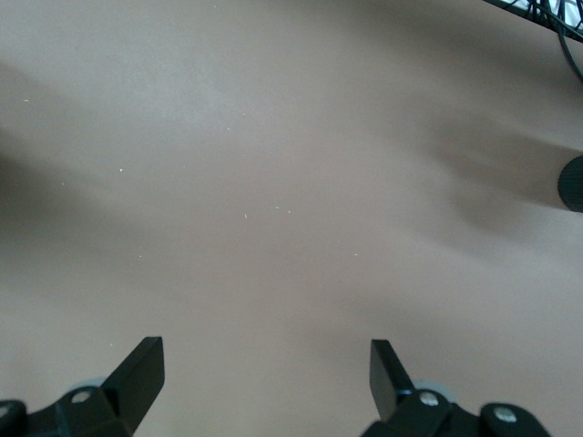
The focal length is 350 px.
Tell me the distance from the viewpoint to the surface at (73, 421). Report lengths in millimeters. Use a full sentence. The surface at (73, 421) sits 95 millimeters from the camera.
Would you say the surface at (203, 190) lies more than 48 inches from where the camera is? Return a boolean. false
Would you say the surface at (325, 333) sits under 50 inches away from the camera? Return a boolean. true
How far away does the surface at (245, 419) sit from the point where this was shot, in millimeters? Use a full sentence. Along the camera's viewing axis, the surface at (245, 419) is 630 millimeters out.
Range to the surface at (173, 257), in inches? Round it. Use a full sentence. From the viewpoint of this photo, the surface at (173, 257) is 24 inches away.
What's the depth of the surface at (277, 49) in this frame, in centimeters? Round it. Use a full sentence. The distance between the lens and the surface at (277, 49) is 55 centimeters.
